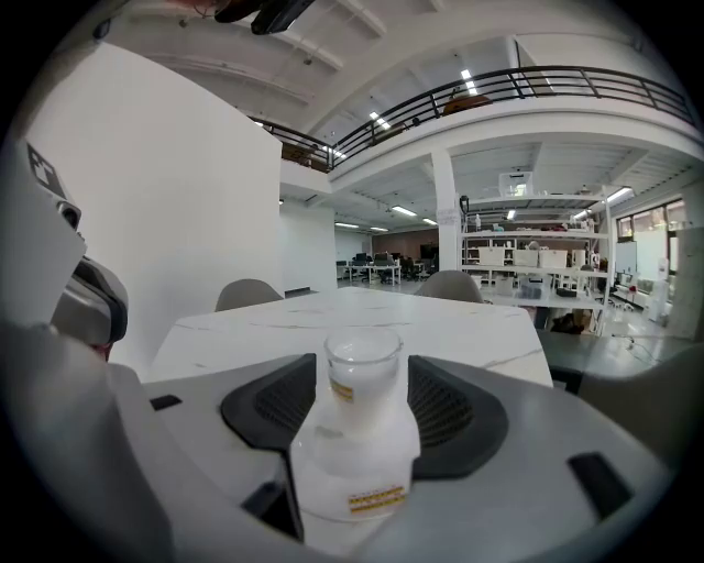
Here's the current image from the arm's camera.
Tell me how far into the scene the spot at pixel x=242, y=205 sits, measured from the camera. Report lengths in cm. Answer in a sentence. The camera sees the spot at pixel x=242, y=205 at a depth of 106.1 cm.
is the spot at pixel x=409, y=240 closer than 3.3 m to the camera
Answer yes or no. No.
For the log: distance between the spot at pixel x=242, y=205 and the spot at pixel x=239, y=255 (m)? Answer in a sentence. The distance separating the spot at pixel x=242, y=205 and the spot at pixel x=239, y=255 is roughly 0.392 m.
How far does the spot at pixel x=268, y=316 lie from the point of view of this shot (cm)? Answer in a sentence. From the lens, the spot at pixel x=268, y=316 is about 43.4 cm away.
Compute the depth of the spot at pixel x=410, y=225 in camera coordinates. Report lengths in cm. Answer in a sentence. The spot at pixel x=410, y=225 sits 640.9 cm from the camera.
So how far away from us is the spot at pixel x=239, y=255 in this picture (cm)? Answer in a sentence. The z-distance from the camera to the spot at pixel x=239, y=255 is 106.2 cm.
